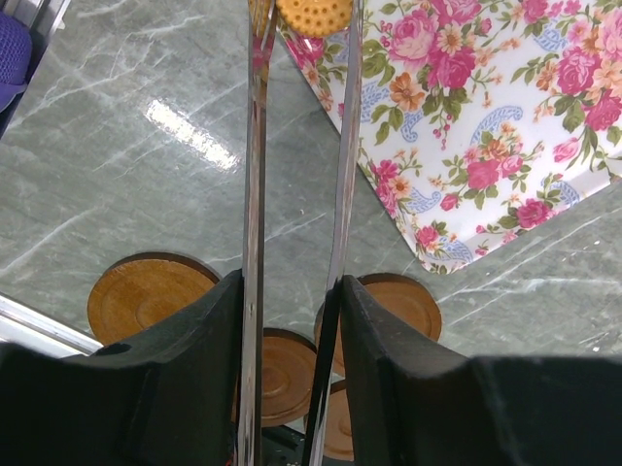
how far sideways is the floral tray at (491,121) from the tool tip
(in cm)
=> right by 12.9 centimeters
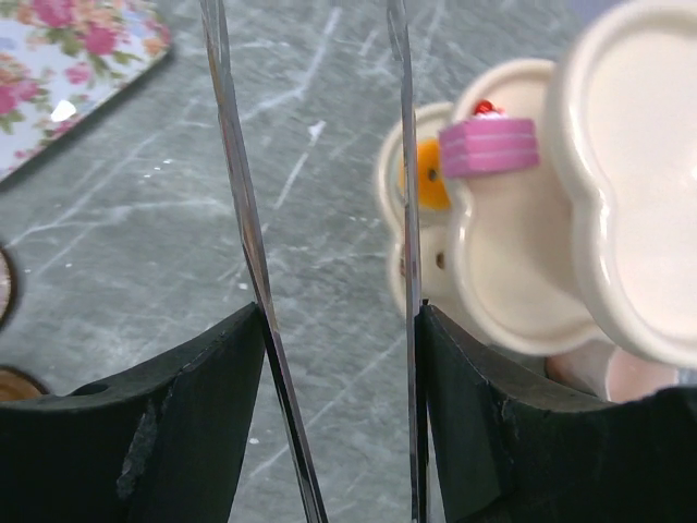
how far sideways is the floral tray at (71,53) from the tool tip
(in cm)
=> left by 23.4 centimeters
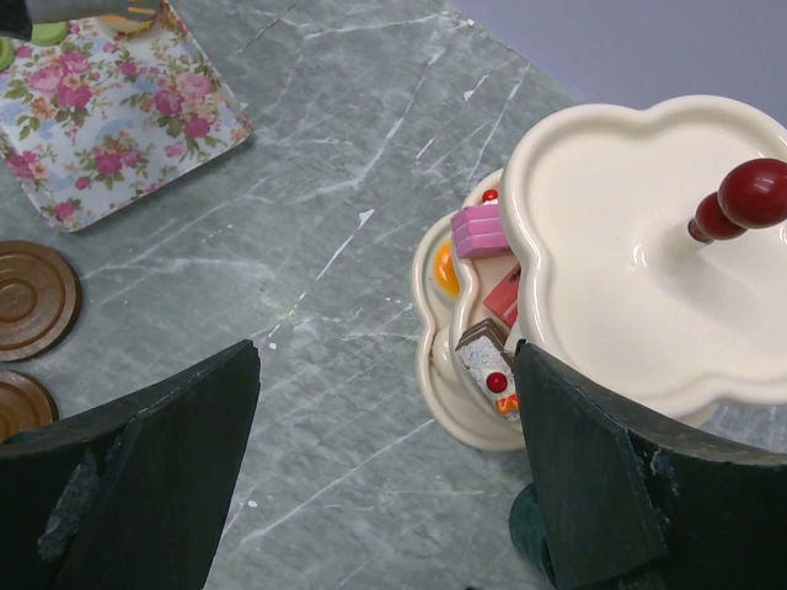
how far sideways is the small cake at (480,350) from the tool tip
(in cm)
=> right by 5.6 centimeters
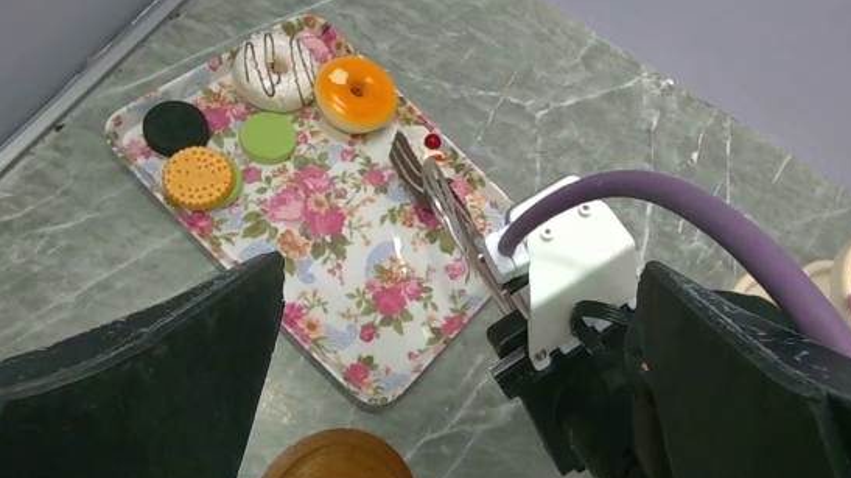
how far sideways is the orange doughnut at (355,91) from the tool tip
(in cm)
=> left by 10.7 centimeters
